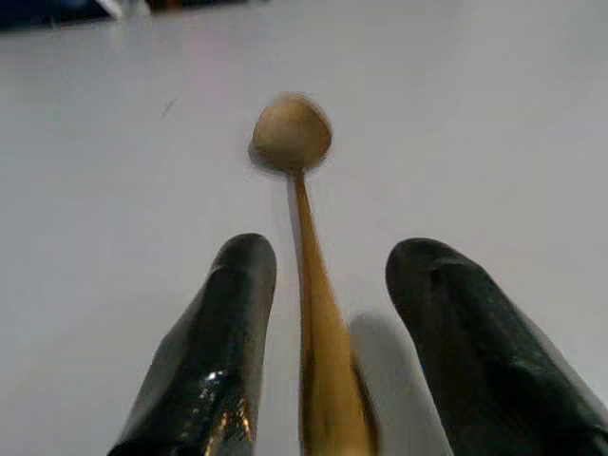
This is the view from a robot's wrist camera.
Does pixel 327,280 fall at a range of less than 5 centimeters from the camera? (Y/N)
N.

Quick one: depth of pixel 291,430? Report lengths in centimeters. Reply in plain English.
The camera is 9.6 centimeters from pixel 291,430.

i need the depth for pixel 345,150
Report lengths in centimeters. Reply in plain English.
Around 19.1 centimeters.

What's the camera depth reading for pixel 581,288? Report lengths in centimeters. Reply in plain English.
I'd estimate 11.9 centimeters.

Can you tell how far pixel 411,289 is from the camera? Report lengths in centimeters. Reply in plain English.
The depth is 8.7 centimeters.

How far apart, point to point, are pixel 411,289 and pixel 28,391? Report lengths in centimeters. Reply in plain English.
Roughly 10.6 centimeters.

Need depth of pixel 294,146 from the camera. Report lengths in centimeters. Reply in plain English.
About 18.8 centimeters from the camera.

